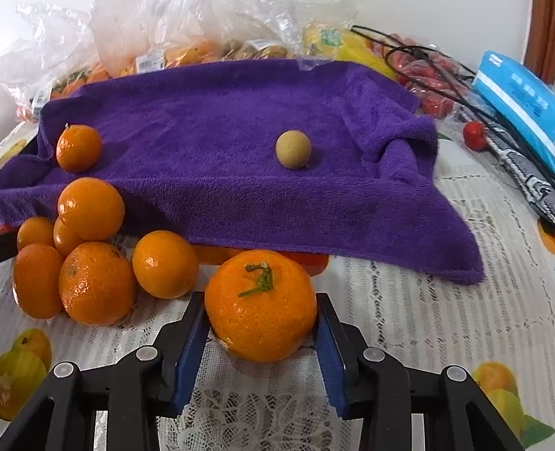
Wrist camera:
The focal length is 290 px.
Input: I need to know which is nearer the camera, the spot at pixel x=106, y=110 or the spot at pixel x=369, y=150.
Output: It looks like the spot at pixel x=369, y=150 is nearer.
